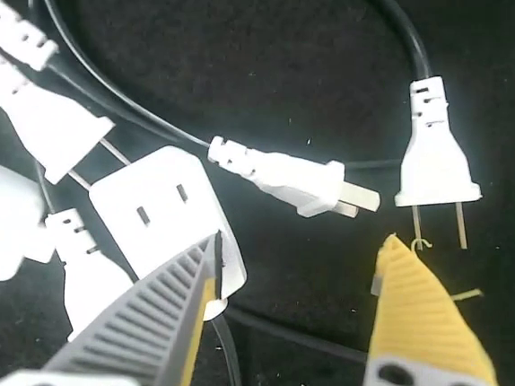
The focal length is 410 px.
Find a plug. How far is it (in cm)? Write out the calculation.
Location: (434, 178)
Opposite edges: (401, 178), (464, 156)
Size in pixels = sqrt((464 - 401)**2 + (178 - 156)**2) = 67 px
Real size ~ 2.1 cm
Distance = focal length * real size / size in pixels = 410 * 2.1 / 67 = 12.9 cm
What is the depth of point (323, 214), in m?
0.147
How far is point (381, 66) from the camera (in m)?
0.134
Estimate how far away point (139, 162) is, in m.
0.131
